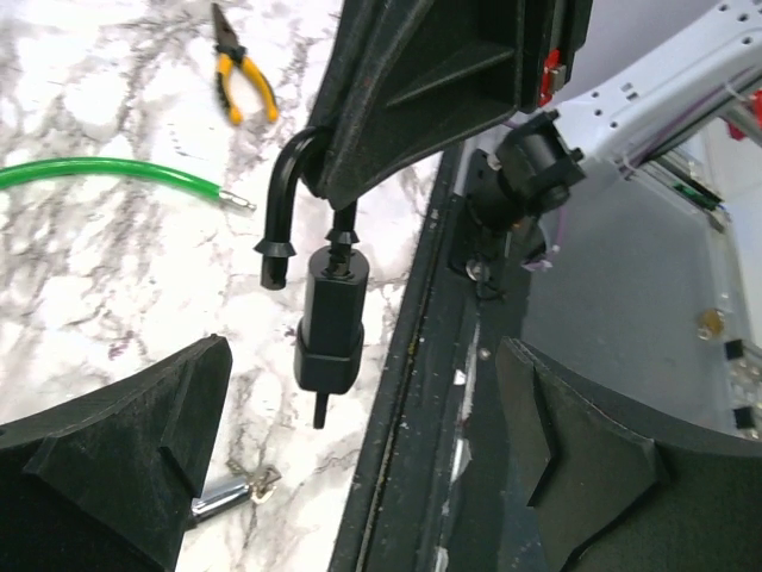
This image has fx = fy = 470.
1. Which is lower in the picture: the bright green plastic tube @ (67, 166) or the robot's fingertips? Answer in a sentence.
The robot's fingertips are lower in the picture.
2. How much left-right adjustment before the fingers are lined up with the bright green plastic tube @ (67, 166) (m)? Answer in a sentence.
Lining my fingers up with the bright green plastic tube @ (67, 166) takes a sideways move of 0.249m to the left.
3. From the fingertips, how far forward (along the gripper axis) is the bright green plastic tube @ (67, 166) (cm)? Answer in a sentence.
Depth-wise, along the approach, the bright green plastic tube @ (67, 166) lies in front of the fingers by 23.6cm.
